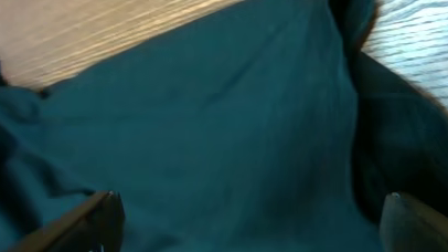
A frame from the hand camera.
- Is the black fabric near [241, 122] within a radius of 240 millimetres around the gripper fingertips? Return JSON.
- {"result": true}
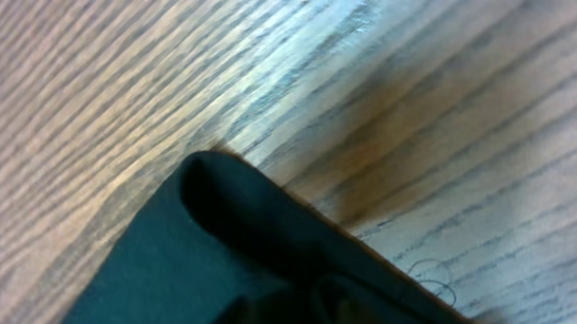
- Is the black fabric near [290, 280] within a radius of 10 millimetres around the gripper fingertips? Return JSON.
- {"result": false}
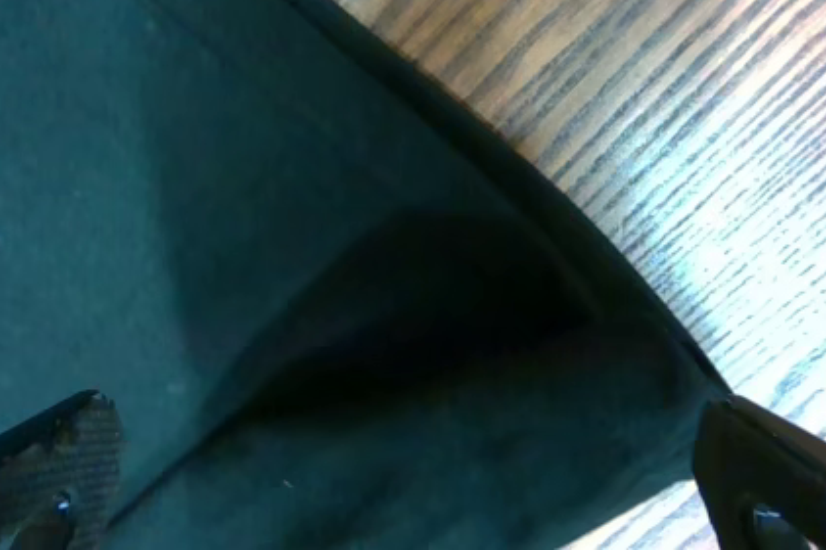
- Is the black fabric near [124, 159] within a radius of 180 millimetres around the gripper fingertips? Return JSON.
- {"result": true}
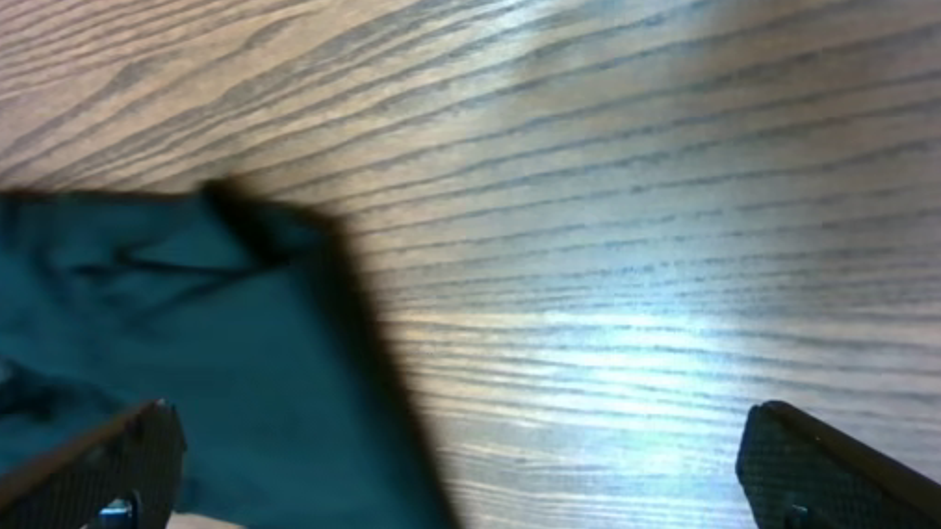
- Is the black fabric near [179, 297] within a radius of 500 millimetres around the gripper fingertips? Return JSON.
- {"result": true}
